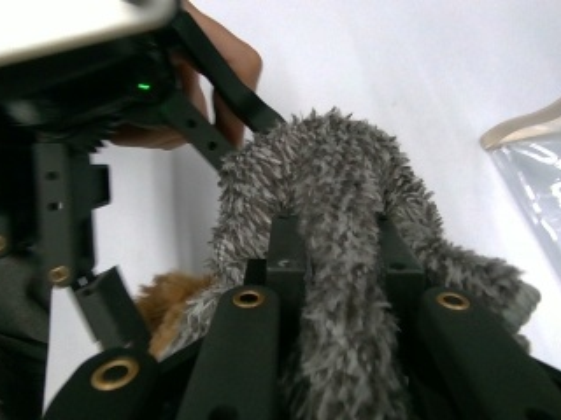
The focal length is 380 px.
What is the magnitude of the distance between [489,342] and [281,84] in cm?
28.2

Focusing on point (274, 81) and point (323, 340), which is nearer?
point (323, 340)

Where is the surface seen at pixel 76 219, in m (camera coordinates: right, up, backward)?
(-0.069, -0.003, -0.130)

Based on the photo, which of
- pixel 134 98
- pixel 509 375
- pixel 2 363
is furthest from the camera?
pixel 2 363

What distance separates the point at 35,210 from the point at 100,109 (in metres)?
0.043

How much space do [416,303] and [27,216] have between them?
12.8 centimetres

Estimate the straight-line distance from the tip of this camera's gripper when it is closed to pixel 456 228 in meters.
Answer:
0.167

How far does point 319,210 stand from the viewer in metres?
0.086

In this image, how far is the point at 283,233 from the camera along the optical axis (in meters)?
0.086

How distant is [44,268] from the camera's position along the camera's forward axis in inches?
4.98

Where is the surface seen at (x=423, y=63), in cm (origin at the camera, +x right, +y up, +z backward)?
(11.9, 12.2, -31.3)

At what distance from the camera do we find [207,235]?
0.818 ft

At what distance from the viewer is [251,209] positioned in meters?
0.099

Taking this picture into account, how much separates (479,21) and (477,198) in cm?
18.6

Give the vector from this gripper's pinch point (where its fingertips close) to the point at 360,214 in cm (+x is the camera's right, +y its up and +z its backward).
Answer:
(0.5, 0.6, 2.9)

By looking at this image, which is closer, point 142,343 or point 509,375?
point 509,375

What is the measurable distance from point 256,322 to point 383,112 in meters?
0.260

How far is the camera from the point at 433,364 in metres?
0.061

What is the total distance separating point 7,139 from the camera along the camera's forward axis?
0.410ft

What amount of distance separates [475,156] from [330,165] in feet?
0.713

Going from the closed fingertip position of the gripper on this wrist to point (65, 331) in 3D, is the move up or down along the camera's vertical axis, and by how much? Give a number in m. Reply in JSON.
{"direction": "down", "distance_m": 0.065}

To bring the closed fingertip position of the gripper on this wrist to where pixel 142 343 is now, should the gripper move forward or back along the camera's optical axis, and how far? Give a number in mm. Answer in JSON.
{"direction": "forward", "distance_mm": 20}

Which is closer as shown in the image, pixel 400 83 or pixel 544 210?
pixel 544 210

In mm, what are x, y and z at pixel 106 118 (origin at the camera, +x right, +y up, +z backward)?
(-60, 32, -132)

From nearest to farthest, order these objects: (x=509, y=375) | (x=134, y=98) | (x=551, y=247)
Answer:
(x=509, y=375)
(x=134, y=98)
(x=551, y=247)

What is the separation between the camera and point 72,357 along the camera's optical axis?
0.715 feet

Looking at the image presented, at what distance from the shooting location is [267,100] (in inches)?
11.91
